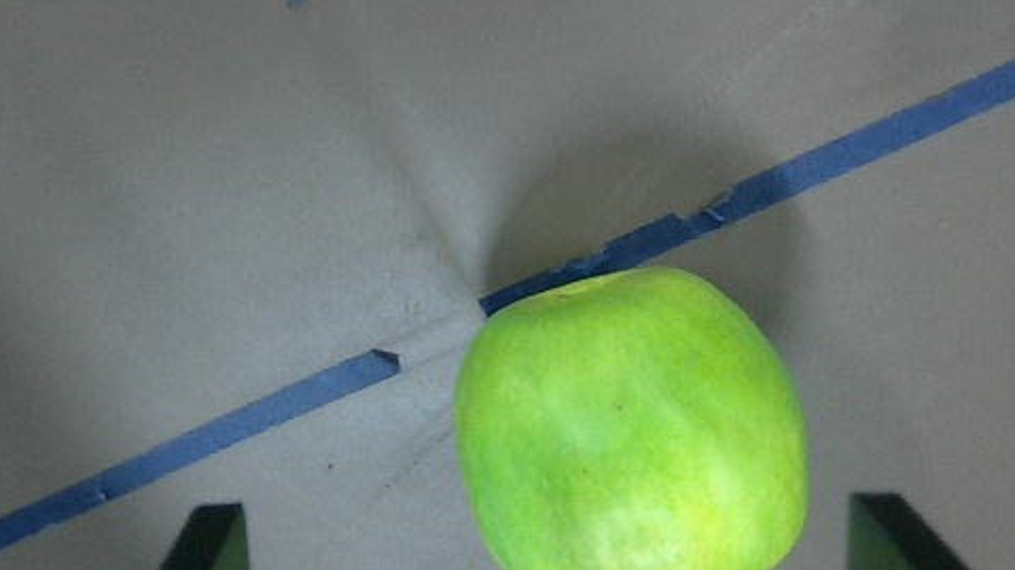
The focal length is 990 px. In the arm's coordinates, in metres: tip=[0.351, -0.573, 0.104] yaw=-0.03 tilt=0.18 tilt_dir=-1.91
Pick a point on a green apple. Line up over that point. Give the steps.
Green apple: pixel (630, 439)
Going straight down, the gripper lands at: (536, 343)
Offset right in the image: about 0.019 m
Offset up in the image: about -0.014 m
Image right, in the arm's axes = (cos(yaw), sin(yaw)) = (cos(-0.03), sin(-0.03)) = (1.000, -0.030)
Image up, in the arm's axes = (-sin(yaw), cos(yaw)) = (0.030, 1.000)
Move = offset right * image right + offset up * image up = 0.019 * (1.000, -0.030) + (-0.014) * (0.030, 1.000) = (0.019, -0.015) m
Goal = tip + move = (0.351, -0.573) + (0.019, -0.015) = (0.370, -0.588) m
Length of the move = sqrt(0.019^2 + (-0.015)^2) = 0.024 m
Lined up to begin with (within 0.02 m)? 0.024 >= 0.02, so no
